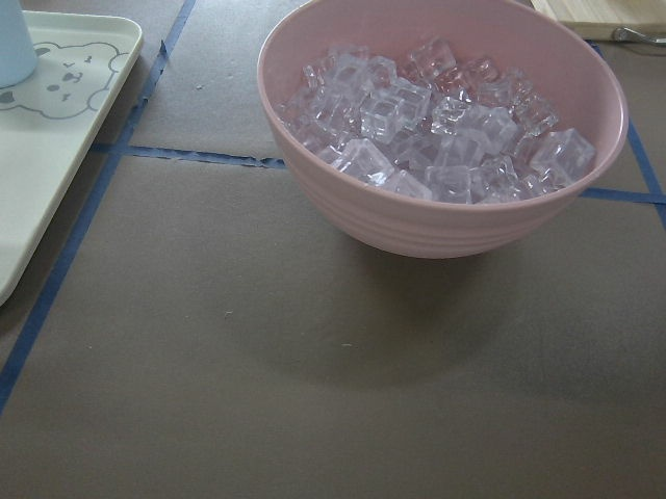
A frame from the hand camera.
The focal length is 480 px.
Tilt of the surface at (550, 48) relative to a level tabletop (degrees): 77
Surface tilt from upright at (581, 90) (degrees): 16
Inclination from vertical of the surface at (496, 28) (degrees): 19
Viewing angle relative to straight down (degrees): 36
